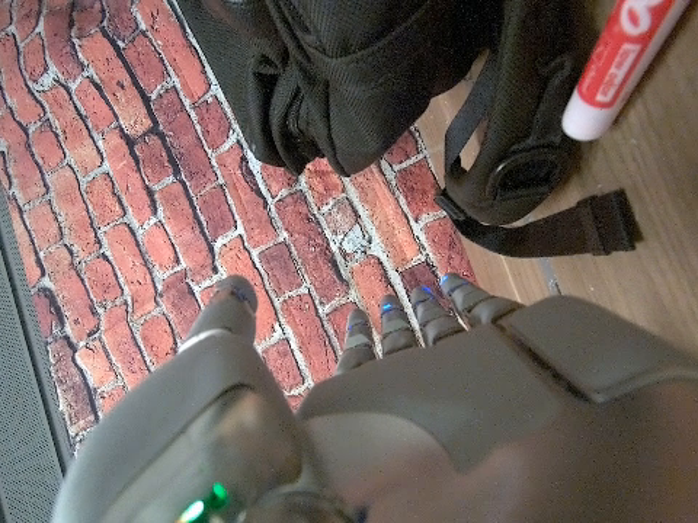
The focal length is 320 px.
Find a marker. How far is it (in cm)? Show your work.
Location: (618, 61)
Endpoints: (595, 46), (642, 76)
Span in the image = √((642 - 595)² + (76 - 46)²) = 56 px
Physical span ≈ 1.8 cm
Depth = focal length · physical span / span in the image = 320 · 1.8 / 56 = 10.3 cm
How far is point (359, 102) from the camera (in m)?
0.136
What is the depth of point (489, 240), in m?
0.288
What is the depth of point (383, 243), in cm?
55.0
